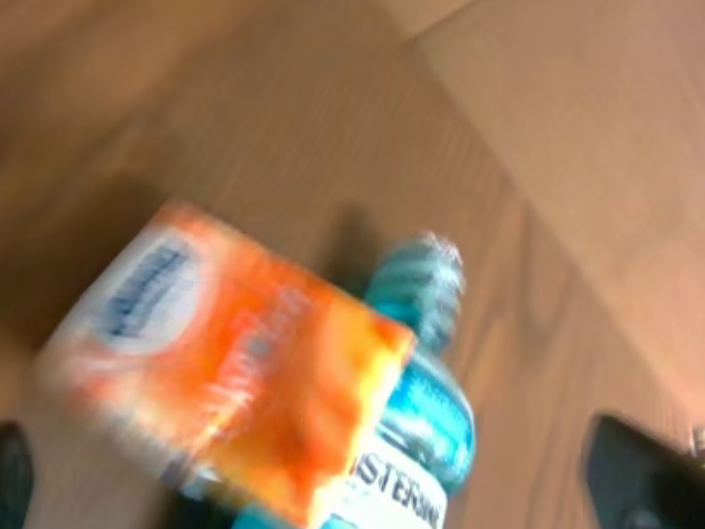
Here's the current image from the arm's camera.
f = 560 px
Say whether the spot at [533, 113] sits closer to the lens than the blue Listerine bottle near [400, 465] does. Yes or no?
no
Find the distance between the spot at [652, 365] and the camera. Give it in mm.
The depth is 441 millimeters.
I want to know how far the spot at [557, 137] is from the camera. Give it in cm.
Somewhere near 33 centimeters.
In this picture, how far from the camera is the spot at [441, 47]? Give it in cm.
30 centimeters from the camera.
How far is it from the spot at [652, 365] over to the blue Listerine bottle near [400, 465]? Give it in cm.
They're about 35 centimeters apart.
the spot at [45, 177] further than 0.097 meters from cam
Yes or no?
yes
